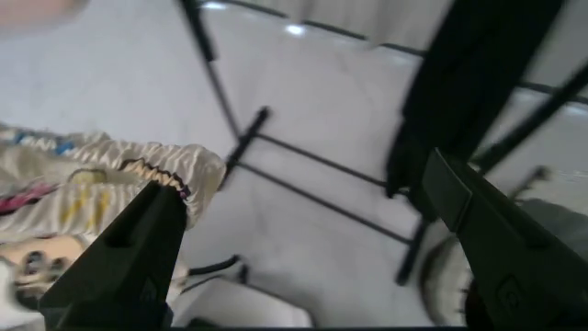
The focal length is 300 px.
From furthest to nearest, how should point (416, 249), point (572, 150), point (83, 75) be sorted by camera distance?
point (83, 75) → point (572, 150) → point (416, 249)

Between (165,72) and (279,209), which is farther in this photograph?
(165,72)

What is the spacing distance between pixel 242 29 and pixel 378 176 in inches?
38.93

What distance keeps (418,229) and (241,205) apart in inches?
24.50

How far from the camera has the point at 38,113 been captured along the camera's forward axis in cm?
129.2

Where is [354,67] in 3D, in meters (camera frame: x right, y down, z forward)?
(0.281, -0.443, 1.343)

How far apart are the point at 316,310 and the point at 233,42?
1.23 m

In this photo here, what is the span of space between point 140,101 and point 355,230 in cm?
106.3

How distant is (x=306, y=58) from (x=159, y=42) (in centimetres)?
73.8

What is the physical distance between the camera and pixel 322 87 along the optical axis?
4.279 feet

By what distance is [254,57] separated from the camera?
140.3 cm

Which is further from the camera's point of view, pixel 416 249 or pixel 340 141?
pixel 340 141

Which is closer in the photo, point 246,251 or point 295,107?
point 246,251

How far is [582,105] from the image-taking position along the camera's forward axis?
1206mm

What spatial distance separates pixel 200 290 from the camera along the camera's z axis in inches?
28.80

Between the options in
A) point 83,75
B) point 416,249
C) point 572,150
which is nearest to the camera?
point 416,249

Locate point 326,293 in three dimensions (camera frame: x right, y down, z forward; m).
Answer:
(0.110, 0.406, 0.939)

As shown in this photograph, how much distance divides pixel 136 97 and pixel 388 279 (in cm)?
126.3

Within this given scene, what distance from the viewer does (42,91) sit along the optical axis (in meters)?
1.35

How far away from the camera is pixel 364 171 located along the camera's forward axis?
112.0 cm

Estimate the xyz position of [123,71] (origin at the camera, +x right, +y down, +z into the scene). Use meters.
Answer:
(-0.794, -0.444, 1.389)

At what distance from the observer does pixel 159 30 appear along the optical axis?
1.50 meters

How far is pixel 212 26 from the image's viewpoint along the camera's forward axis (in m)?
1.50
